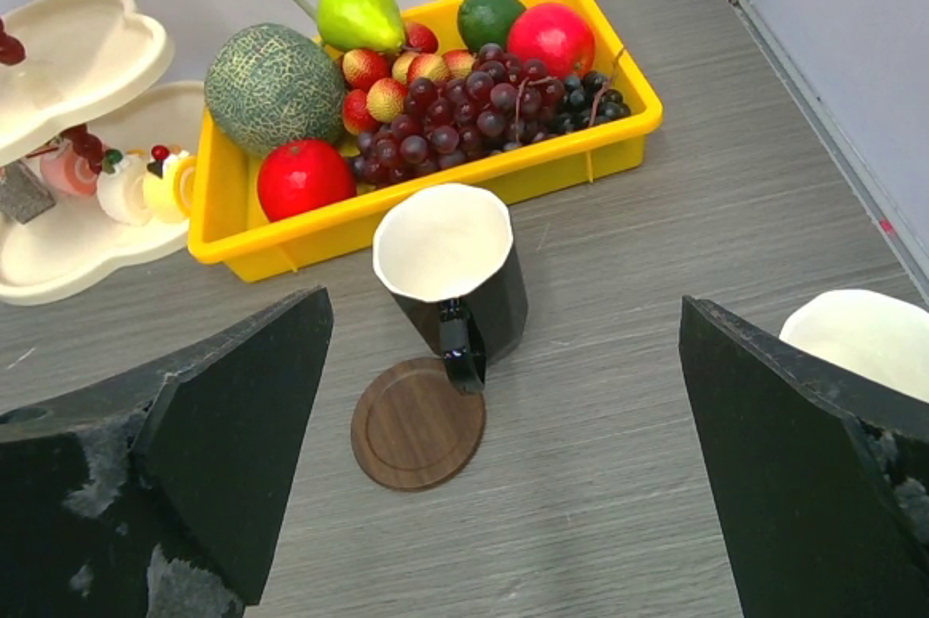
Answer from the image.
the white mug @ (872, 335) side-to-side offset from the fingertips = 0.177 m to the right
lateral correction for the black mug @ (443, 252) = left
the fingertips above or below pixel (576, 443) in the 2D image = above
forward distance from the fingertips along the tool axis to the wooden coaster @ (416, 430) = 0.078 m
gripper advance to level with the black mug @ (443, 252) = 0.152 m
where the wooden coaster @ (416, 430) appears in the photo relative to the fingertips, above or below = below
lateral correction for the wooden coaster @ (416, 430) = left
